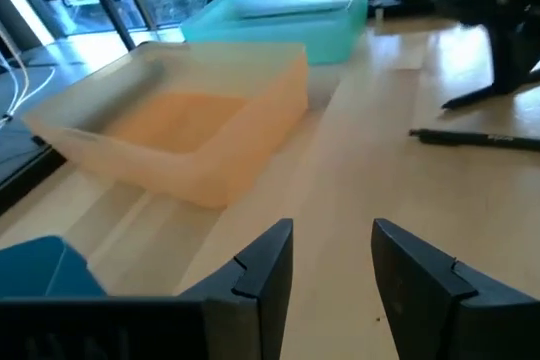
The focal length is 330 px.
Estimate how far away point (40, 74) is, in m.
3.386
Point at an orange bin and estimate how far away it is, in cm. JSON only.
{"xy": [174, 123], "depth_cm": 40.0}
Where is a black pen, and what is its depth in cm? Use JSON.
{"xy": [432, 136], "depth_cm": 28.8}
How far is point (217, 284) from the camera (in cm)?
6.4
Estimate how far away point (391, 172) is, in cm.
27.4
